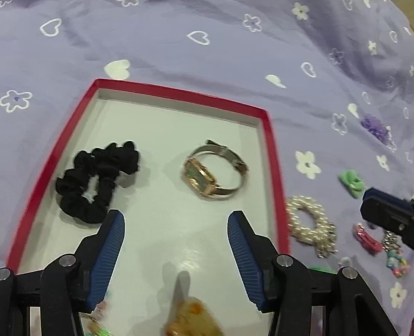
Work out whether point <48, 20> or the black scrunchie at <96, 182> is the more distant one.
point <48, 20>

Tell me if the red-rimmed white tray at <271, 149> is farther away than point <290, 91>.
No.

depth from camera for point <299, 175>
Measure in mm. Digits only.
278

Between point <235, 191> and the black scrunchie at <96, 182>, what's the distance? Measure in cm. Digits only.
13.2

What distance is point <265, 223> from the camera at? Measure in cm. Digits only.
22.1

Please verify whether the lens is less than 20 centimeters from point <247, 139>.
No.

